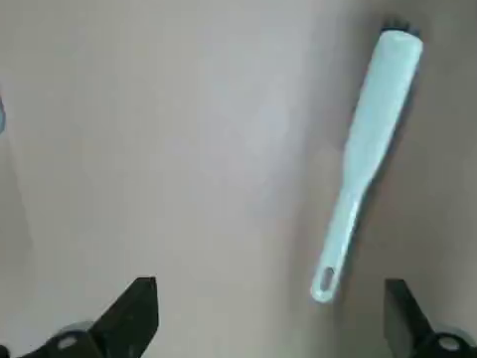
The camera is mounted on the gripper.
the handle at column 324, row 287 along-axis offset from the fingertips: 0.233 meters
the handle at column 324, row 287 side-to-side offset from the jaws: right 0.036 meters
